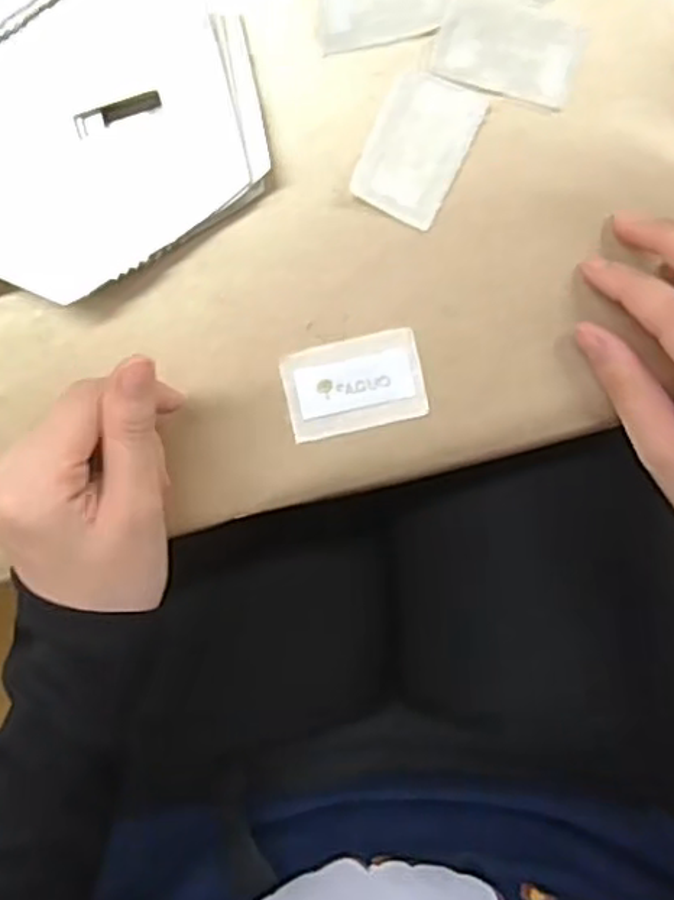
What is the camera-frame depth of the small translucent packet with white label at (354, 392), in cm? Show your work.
Edges: (286, 401), (423, 370)
Physical size across the line of sight ≈ 5.6 cm
Size in the image = √((423 − 286)² + (401 − 370)²) = 140 px
Focal length ≈ 860 px
Distance = focal length × physical size ÷ size in the image = 860 × 5.6 ÷ 140 = 34.4 cm
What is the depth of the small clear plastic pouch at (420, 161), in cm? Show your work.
Edges: (450, 82), (383, 214)
Physical size across the line of sight ≈ 5.8 cm
Size in the image = √((450 − 383)² + (214 − 82)²) = 148 px
Distance = focal length × physical size ÷ size in the image = 860 × 5.8 ÷ 148 = 33.7 cm
